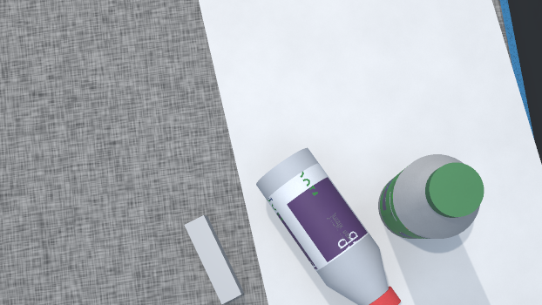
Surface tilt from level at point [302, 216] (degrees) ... 22 deg
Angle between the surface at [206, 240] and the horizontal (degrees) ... 0 deg
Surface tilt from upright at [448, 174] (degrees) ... 90 deg
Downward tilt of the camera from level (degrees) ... 81 deg
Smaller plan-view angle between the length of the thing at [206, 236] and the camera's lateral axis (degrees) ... 64 deg
